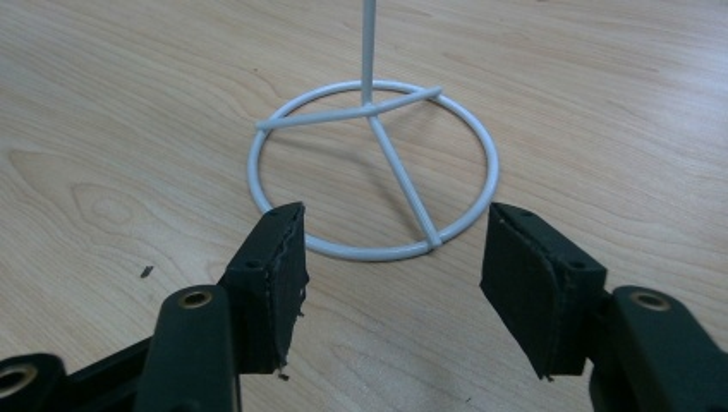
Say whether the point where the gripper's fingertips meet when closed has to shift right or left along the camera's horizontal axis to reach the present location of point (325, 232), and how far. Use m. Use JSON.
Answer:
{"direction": "left", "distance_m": 0.027}

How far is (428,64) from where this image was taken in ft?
0.885

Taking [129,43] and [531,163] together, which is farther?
[129,43]

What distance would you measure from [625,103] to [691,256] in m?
0.116

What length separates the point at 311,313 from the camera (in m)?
0.153

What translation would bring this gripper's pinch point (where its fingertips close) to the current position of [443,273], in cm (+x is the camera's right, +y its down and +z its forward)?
(2.6, 2.3, 5.1)

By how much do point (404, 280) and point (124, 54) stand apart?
0.277 meters

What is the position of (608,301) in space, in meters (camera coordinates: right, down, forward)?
(0.046, 0.018, 0.069)

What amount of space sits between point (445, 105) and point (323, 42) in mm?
119

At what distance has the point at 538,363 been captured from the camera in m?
0.077

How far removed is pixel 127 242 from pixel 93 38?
221 millimetres

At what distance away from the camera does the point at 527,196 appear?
0.191m

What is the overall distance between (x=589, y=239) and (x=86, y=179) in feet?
0.850

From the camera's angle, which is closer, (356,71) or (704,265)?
(704,265)

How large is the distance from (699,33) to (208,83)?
38.1 centimetres

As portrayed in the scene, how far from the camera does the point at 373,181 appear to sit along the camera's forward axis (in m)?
0.198

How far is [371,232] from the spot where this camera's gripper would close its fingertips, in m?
0.066

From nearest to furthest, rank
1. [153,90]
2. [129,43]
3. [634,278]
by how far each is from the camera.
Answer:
1. [634,278]
2. [153,90]
3. [129,43]

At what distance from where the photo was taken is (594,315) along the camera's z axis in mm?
69

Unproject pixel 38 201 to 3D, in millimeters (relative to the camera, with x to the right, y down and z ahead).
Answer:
(-167, -2, 190)

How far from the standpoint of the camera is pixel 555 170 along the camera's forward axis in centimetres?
20.2

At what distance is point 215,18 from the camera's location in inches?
12.52

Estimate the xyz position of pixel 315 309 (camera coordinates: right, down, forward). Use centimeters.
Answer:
(-2.0, 4.3, 15.4)

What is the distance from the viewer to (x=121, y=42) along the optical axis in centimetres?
29.4

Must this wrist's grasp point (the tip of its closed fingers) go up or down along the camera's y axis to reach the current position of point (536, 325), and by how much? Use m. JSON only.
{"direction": "down", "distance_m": 0.019}

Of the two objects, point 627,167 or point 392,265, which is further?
point 627,167

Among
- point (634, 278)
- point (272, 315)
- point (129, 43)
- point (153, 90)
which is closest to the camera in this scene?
point (272, 315)
